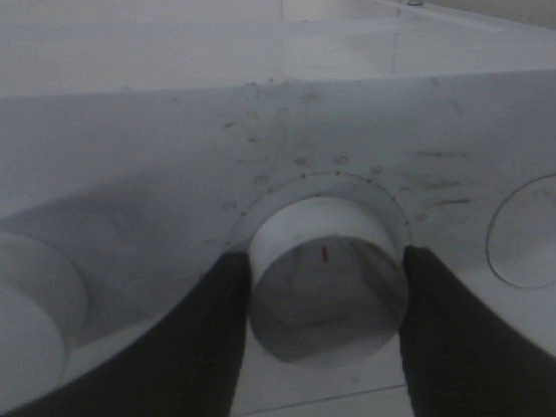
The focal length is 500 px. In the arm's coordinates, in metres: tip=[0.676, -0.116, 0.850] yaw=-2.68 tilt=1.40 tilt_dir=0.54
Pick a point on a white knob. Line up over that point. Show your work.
White knob: at (326, 277)
Where the gripper would land: (321, 287)
Gap right in the picture ≈ 0.010 m
Gap up in the picture ≈ 0.011 m
Picture right, in the arm's axes = (cos(yaw), sin(yaw)) = (cos(-2.68), sin(-2.68)) = (-0.895, -0.445)
Picture up, in the arm's axes = (-sin(yaw), cos(yaw)) = (0.445, -0.895)
Move = gap right × picture right + gap up × picture up = 0.010 × (-0.895, -0.445) + 0.011 × (0.445, -0.895) = (-0.004, -0.014) m
New position = tip + move = (0.676, -0.116) + (-0.004, -0.014) = (0.672, -0.130) m
Distance to move = √((-0.004)² + (-0.014)²) = 0.015 m
Already lined up (within 0.02 m)? 0.015 < 0.02, so yes
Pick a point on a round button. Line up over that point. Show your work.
Round button: at (547, 230)
Where the gripper would land: (321, 287)
Gap right in the picture ≈ -0.009 m (as if seen from straight overhead; perspective puts the point's pixel right of the landing spot)
Gap up in the picture ≈ 0.003 m
Picture right, in the arm's axes = (cos(yaw), sin(yaw)) = (cos(-2.68), sin(-2.68)) = (-0.895, -0.445)
Picture up, in the arm's axes = (-sin(yaw), cos(yaw)) = (0.445, -0.895)
Move = gap right × picture right + gap up × picture up = -0.009 × (-0.895, -0.445) + 0.003 × (0.445, -0.895) = (0.009, 0.001) m
New position = tip + move = (0.676, -0.116) + (0.009, 0.001) = (0.685, -0.115) m
Distance to move = √(0.009² + 0.001²) = 0.009 m
Already lined up (within 0.02 m)? 0.009 < 0.02, so yes
